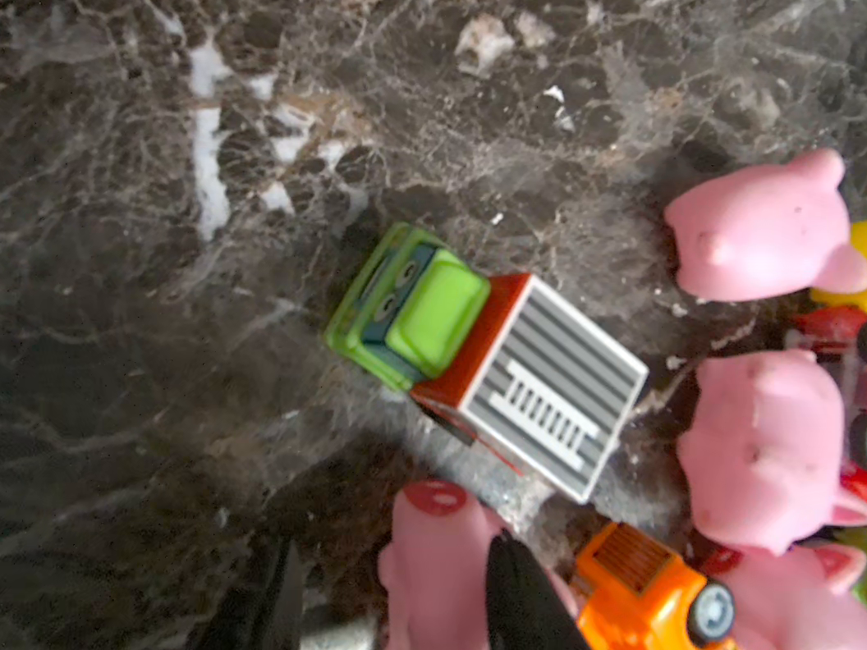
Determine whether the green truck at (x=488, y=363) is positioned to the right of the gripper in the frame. yes
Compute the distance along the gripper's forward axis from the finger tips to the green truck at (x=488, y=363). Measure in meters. roughly 0.012 m
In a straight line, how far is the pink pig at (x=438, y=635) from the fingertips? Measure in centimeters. roughly 1.3 cm
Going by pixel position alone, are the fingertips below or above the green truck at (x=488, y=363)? below
